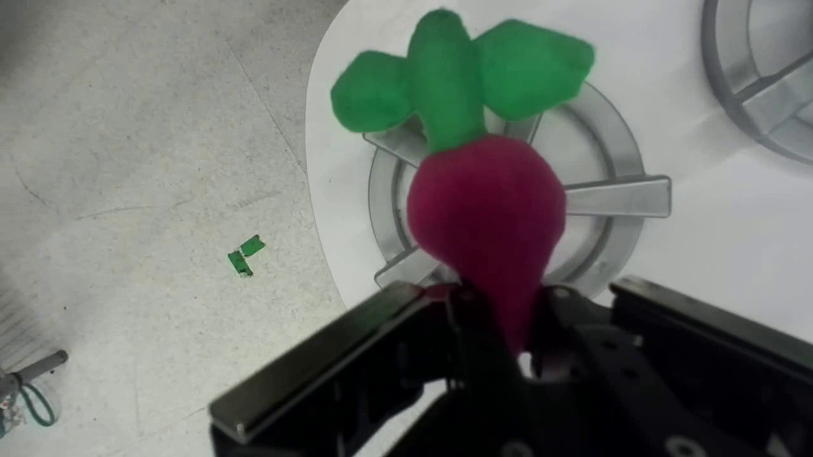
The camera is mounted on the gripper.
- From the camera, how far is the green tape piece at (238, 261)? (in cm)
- 77.3 centimetres.
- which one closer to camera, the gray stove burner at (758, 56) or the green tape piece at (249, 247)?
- The gray stove burner.
